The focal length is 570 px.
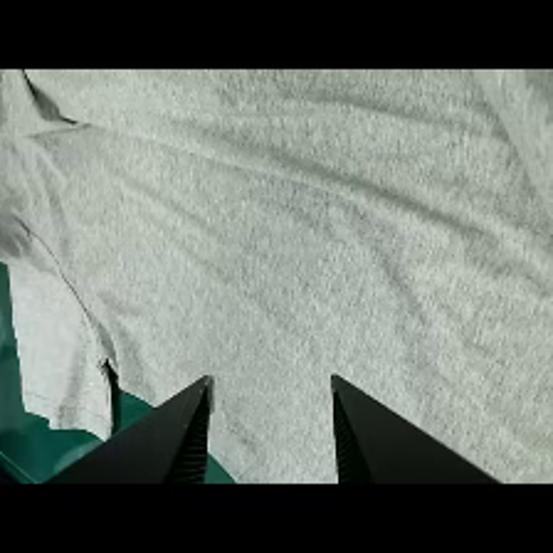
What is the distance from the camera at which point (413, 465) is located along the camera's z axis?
4.25 inches

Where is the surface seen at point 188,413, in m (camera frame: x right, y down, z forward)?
(-0.012, 0.026, 0.138)

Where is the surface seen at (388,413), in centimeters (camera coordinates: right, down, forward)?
(3.6, 2.5, 13.5)

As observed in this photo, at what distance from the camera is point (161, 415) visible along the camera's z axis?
0.446 ft

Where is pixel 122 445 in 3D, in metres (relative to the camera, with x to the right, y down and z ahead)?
(-0.025, 0.029, 0.120)

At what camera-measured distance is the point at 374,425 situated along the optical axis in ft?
0.417

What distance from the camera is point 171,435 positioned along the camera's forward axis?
0.126 m

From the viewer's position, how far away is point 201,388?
15.6cm

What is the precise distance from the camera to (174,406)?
5.61 inches

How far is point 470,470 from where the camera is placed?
0.106m

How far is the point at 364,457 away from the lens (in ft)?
0.403

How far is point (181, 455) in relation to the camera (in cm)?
13.0
